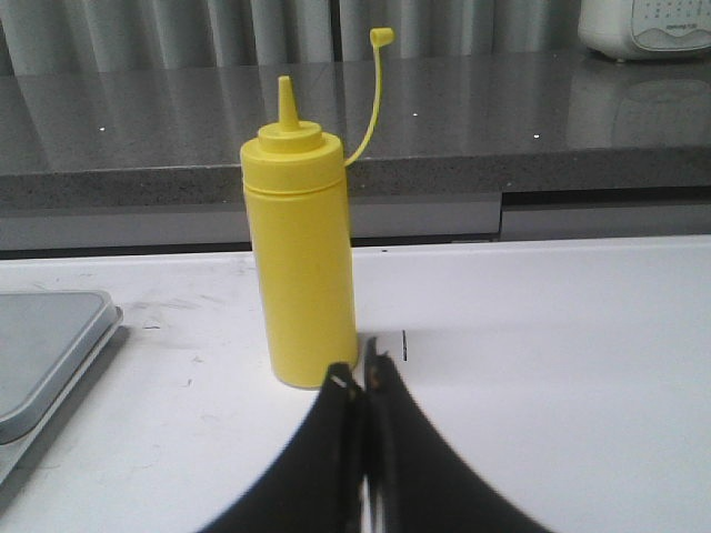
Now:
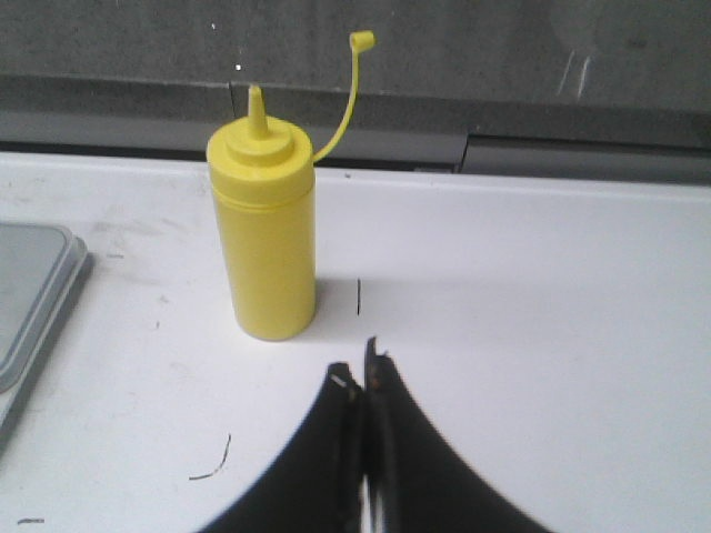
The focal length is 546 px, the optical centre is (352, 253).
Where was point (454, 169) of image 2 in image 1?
[492, 239]
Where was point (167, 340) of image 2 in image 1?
[198, 394]
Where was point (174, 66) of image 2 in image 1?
[217, 158]
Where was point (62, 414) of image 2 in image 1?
[78, 469]
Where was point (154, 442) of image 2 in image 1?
[178, 492]
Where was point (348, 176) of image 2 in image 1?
[385, 250]
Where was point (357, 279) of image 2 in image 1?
[401, 330]
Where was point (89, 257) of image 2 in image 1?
[125, 328]
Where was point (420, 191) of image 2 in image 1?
[461, 256]
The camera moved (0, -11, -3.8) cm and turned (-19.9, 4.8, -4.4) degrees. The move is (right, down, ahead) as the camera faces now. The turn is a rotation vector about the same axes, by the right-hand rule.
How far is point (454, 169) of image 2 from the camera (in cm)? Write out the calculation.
Same point in image 1: (492, 239)
Lens distortion: small
With the camera's turn undone = (492, 239) rotated by (19.9, -4.8, 4.4) degrees = (460, 52)
Disparity in y = 52 - 169 = -117 px
Pixels from centre = 52 - 253 = -201 px
Depth = (focal length * move down - pixels from centre * move ahead) / disparity = (546 * (-11) - (-201) * (-3.8)) / (-117) = (-6006 - 763.8) / (-117) = -6769.8 / (-117) = 57.9 cm
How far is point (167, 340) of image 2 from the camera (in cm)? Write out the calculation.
Same point in image 1: (198, 394)
Lens distortion: small
With the camera's turn undone = (198, 394) rotated by (19.9, -4.8, 4.4) degrees = (148, 188)
Disparity in y = 188 - 340 = -152 px
Pixels from centre = 188 - 253 = -65 px
Depth = (focal length * move down - pixels from centre * move ahead) / disparity = (546 * (-11) - (-65) * (-3.8)) / (-152) = (-6006 - 247) / (-152) = -6253 / (-152) = 41.1 cm
